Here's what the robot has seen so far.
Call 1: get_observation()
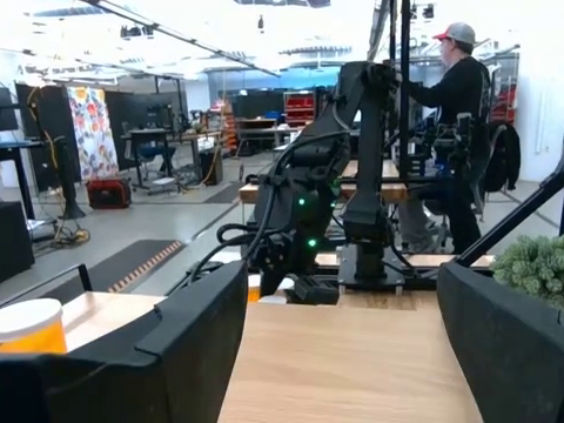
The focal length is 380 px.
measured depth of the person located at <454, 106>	6.2 feet
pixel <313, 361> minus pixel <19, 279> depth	-8.9 feet
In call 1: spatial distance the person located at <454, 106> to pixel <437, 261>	4.7 feet
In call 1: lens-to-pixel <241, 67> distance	17.2 feet
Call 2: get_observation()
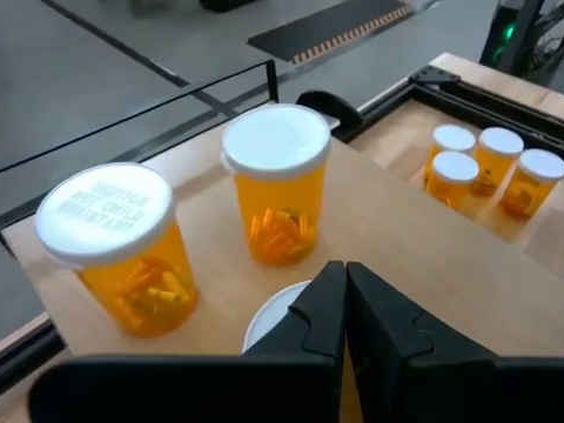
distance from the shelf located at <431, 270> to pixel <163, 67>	8.4 feet
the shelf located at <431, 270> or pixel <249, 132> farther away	the shelf located at <431, 270>
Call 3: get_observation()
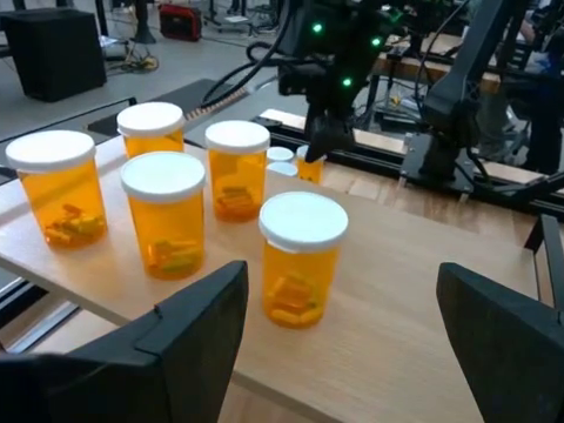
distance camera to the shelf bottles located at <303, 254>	0.6 feet
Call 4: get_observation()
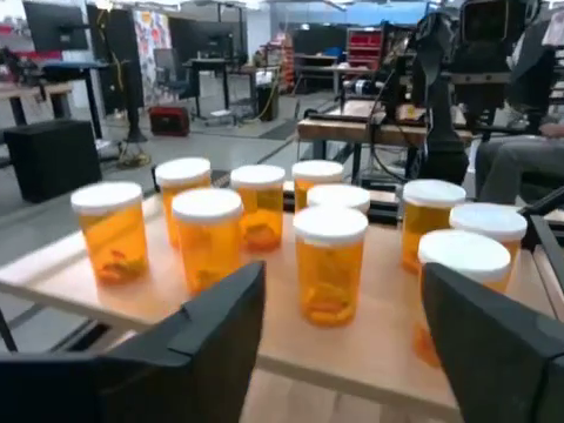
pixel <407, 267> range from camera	1.0 feet
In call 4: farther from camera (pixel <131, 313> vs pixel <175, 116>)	pixel <175, 116>
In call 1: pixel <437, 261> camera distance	2.5 feet
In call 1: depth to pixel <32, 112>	12.6 feet
